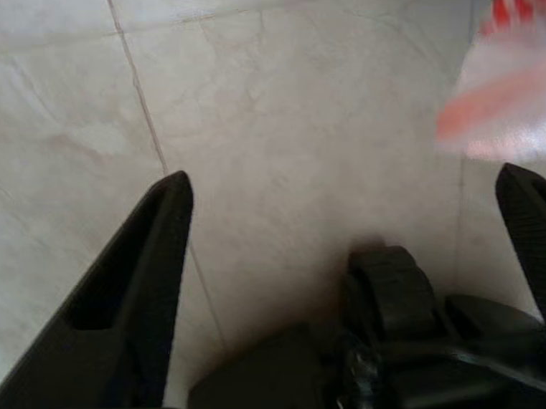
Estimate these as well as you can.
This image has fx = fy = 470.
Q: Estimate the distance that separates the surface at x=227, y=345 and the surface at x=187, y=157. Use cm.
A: 25.6 centimeters
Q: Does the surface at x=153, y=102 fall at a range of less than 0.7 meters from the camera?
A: yep
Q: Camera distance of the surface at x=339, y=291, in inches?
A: 21.0 inches
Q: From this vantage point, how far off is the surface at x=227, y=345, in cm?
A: 57.9 centimeters
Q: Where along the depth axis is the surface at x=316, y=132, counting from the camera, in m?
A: 0.454 meters
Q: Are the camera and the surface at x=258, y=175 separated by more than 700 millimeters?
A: nope
